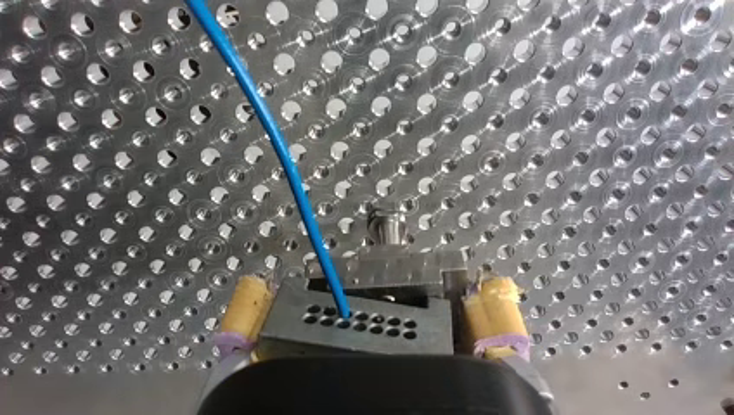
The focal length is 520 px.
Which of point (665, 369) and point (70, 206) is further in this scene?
point (665, 369)

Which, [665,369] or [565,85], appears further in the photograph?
[665,369]

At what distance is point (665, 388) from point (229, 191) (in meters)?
0.289

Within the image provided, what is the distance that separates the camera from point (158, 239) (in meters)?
0.276

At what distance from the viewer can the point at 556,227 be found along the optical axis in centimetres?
26.8

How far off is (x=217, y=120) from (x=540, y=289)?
7.55 inches

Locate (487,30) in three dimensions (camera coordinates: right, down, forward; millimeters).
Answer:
(50, -81, 220)

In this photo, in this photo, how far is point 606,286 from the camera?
0.939 feet

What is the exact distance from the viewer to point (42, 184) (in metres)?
0.259

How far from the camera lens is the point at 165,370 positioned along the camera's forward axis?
323mm

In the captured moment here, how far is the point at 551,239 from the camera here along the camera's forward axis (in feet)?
0.893

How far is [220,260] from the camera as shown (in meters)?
0.282

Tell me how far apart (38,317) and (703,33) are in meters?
0.367

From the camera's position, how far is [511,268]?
0.282 metres

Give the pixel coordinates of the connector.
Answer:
(355, 325)

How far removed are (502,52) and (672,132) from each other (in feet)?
0.294

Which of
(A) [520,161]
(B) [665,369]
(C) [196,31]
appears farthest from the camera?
(B) [665,369]

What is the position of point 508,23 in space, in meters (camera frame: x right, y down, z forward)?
(0.058, -0.083, 0.219)
